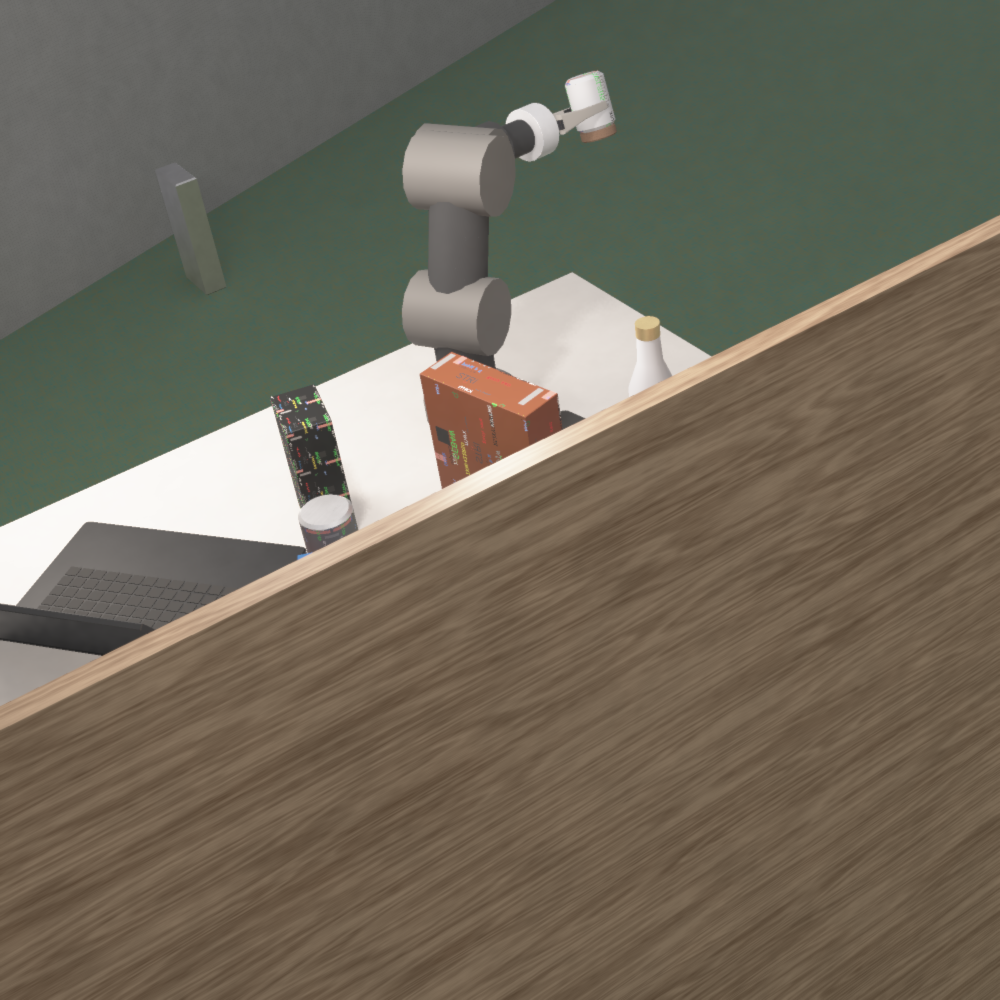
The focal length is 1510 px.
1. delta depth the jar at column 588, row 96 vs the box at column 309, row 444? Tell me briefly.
By about 0.42 meters.
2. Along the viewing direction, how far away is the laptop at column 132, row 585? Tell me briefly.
About 1.90 meters.
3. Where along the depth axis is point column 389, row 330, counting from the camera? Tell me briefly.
Roughly 4.11 meters.
